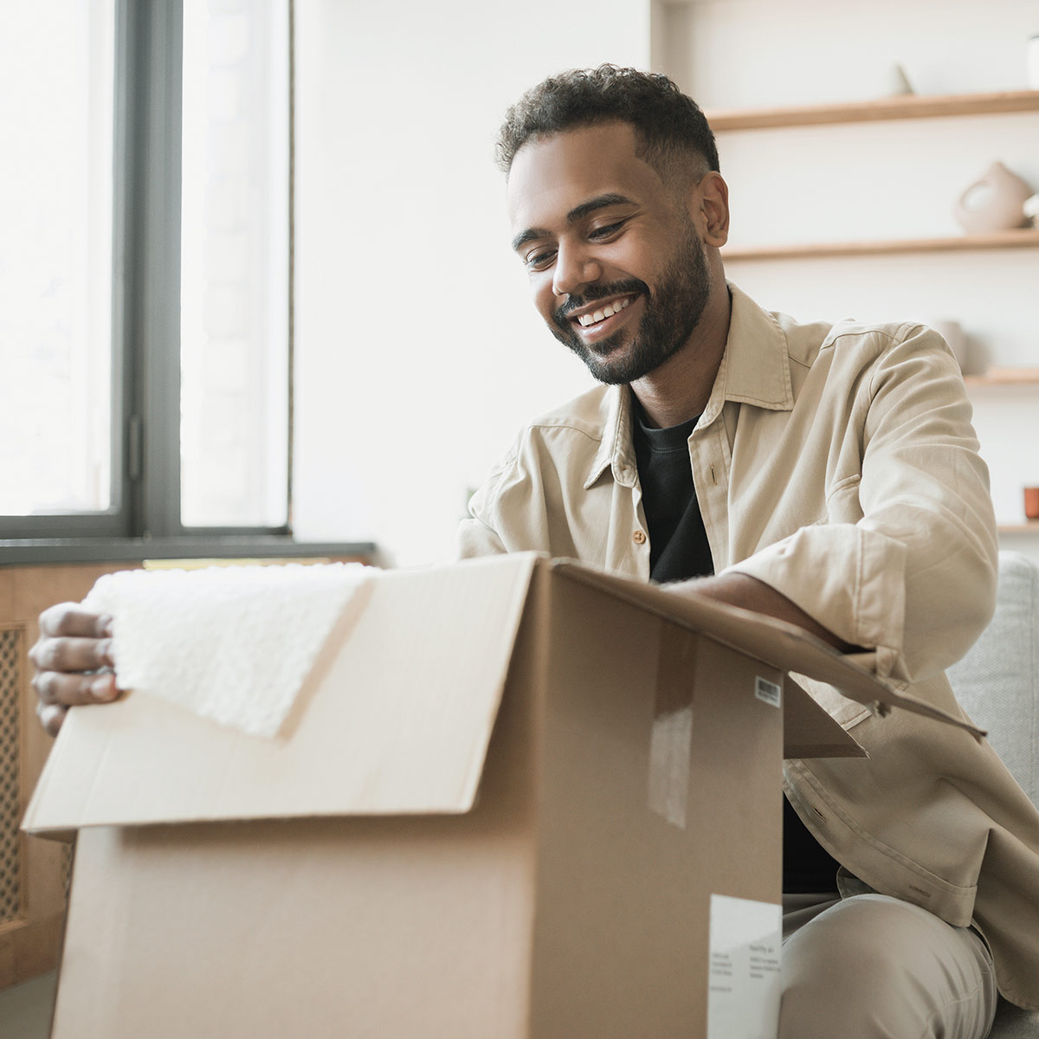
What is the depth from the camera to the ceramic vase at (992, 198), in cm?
278.1
